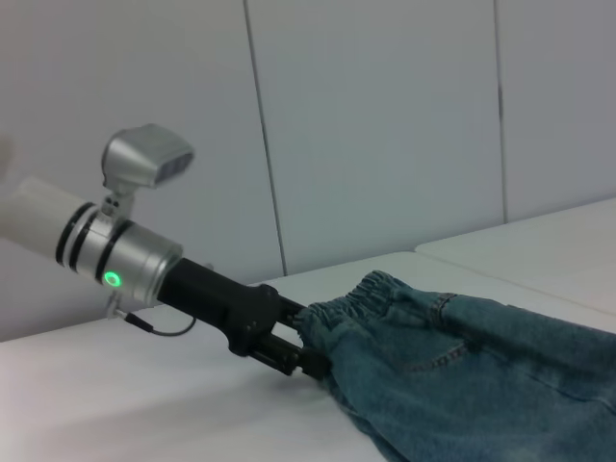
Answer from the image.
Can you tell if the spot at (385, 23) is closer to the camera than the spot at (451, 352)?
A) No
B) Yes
A
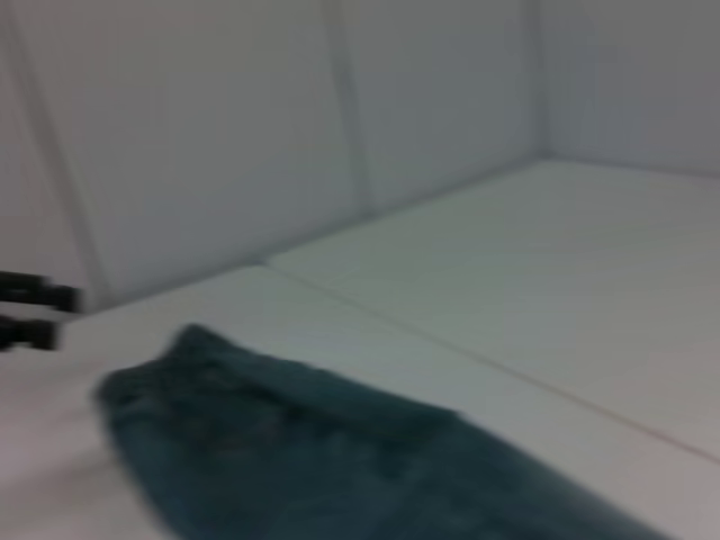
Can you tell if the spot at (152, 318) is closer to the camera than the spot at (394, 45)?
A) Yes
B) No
A
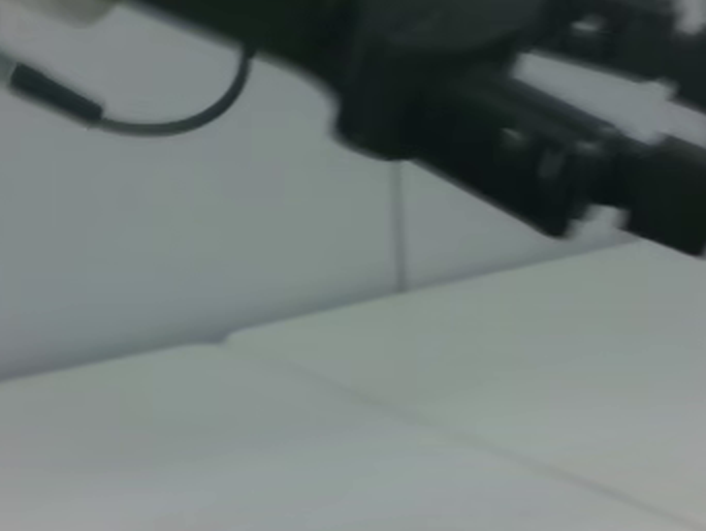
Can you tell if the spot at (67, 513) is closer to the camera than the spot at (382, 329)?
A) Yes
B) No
A
